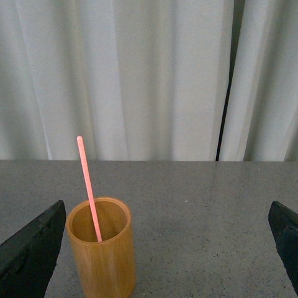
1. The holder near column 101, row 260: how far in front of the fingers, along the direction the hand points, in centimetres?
10.4
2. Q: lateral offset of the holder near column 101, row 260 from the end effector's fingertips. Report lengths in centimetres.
5.5 left
